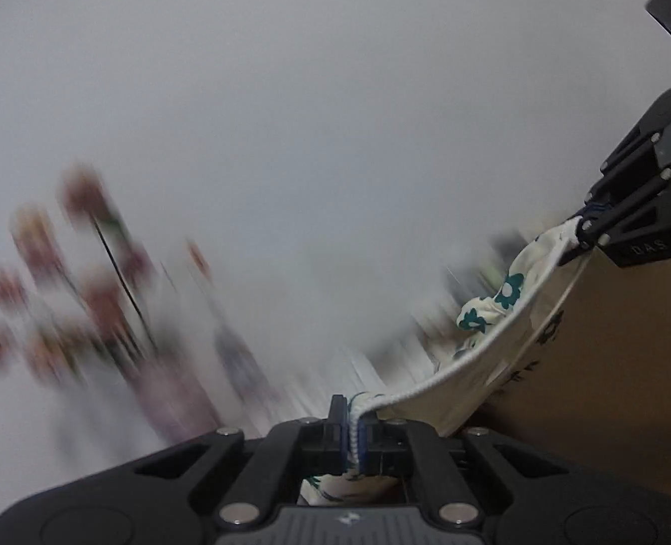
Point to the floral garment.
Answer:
(511, 325)

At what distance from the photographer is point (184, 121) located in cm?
63.7

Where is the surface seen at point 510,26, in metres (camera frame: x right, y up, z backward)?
(0.445, 0.670, -0.749)

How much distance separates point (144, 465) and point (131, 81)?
0.796 m

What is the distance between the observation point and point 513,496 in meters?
0.056

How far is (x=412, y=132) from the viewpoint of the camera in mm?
711

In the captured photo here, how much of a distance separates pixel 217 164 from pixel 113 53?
1.279 feet

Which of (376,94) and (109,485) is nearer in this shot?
(109,485)

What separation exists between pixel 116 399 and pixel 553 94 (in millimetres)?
1241

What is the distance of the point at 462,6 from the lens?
727mm

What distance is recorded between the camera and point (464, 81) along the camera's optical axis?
0.727 metres

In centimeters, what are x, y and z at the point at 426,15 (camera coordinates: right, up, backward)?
(20.2, 61.9, -71.4)

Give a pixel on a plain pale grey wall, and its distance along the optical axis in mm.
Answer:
(300, 104), 674 mm

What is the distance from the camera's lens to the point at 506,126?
0.744 meters

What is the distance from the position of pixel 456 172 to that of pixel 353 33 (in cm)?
37.7

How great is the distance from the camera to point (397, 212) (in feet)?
2.326

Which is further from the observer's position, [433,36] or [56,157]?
[433,36]

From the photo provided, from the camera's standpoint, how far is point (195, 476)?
0.219 feet
